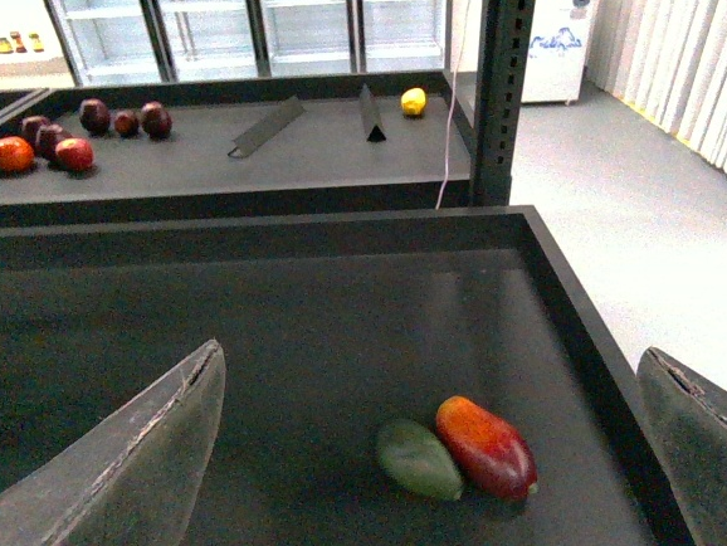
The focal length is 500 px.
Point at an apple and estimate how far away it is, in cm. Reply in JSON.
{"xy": [74, 152], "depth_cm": 111.7}
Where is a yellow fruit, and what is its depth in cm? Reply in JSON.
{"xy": [415, 100], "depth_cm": 138.0}
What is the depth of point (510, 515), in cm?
46.8
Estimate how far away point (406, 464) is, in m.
0.479
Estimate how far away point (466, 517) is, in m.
0.467
